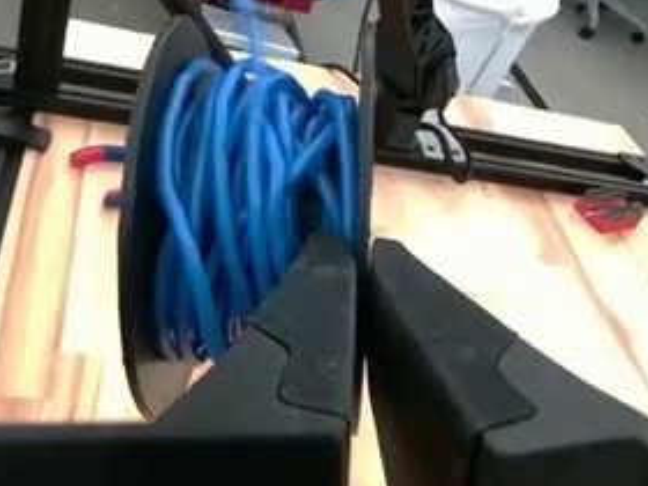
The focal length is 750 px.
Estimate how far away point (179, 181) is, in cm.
11.5
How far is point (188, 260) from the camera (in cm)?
11.0
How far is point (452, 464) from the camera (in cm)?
6.6
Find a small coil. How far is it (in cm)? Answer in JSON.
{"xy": [241, 207], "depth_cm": 11.3}
